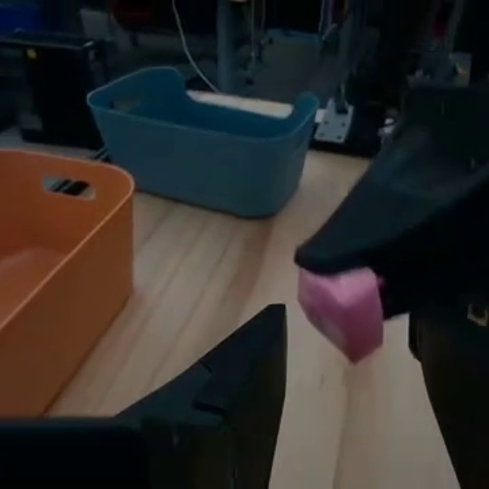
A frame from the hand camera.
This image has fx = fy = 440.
1. I'm curious how wide the small pink candy is. In millimetres, please.
18 mm
2. the bin @ (209,155) or the small pink candy nearer to camera
the small pink candy
